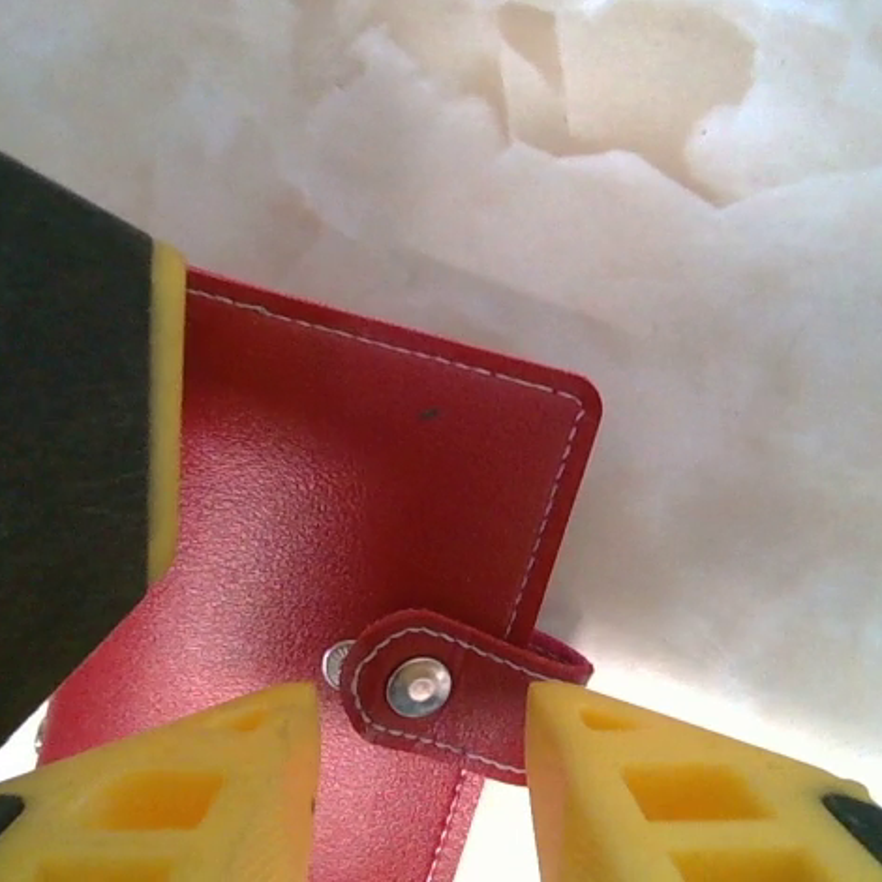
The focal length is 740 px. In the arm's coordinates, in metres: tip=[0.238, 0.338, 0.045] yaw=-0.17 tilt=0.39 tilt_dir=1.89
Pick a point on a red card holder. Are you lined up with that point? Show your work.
Red card holder: pixel (383, 473)
Spot straight below the gripper: (442, 668)
Offset right in the picture ≈ -0.010 m
Offset up in the picture ≈ 0.028 m
Picture right, in the arm's axes = (cos(yaw), sin(yaw)) = (cos(-0.17), sin(-0.17)) = (0.986, -0.169)
Picture up, in the arm's axes = (-sin(yaw), cos(yaw)) = (0.169, 0.986)
Move = offset right * picture right + offset up * picture up = -0.010 * (0.986, -0.169) + 0.028 * (0.169, 0.986) = (-0.005, 0.029) m
New position = tip + move = (0.238, 0.338) + (-0.005, 0.029) = (0.233, 0.367) m
Distance to move = sqrt((-0.005)^2 + 0.029^2) = 0.029 m
Lined up (within 0.02 m)? 0.029 >= 0.02, so no
